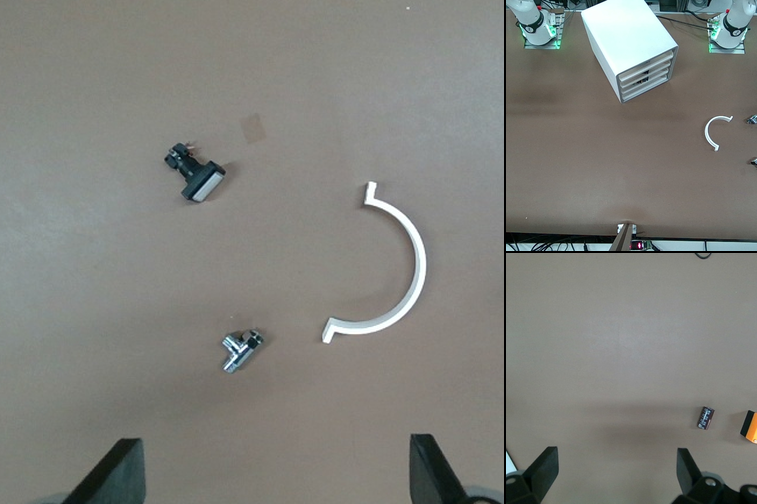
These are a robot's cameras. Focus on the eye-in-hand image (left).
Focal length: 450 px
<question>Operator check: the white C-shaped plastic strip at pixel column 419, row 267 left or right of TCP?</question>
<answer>right</answer>
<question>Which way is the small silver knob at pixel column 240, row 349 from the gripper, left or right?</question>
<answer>left</answer>
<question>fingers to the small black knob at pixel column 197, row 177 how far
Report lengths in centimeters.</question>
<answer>around 40.2cm</answer>
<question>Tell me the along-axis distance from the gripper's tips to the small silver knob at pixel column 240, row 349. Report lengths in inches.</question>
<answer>around 14.7in</answer>
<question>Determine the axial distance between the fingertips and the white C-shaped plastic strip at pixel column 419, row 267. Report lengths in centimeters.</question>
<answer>around 36.8cm</answer>
